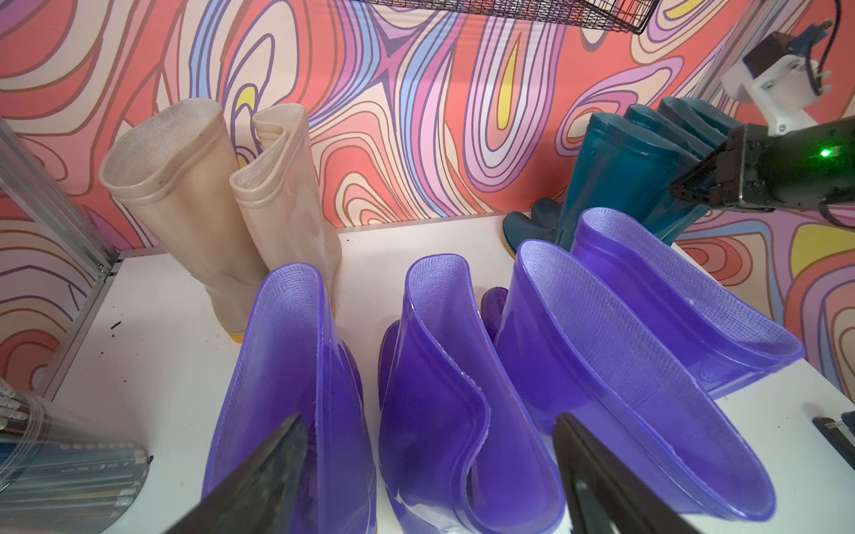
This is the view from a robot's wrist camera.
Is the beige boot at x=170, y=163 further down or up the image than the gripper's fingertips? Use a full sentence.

In the image, the beige boot at x=170, y=163 appears further up.

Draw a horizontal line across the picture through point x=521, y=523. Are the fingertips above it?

Yes.

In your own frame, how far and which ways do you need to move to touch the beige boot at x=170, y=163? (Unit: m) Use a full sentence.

Your fingertips get to the beige boot at x=170, y=163 if you move the hand 0.219 m to the left, 0.044 m up and 0.199 m forward.

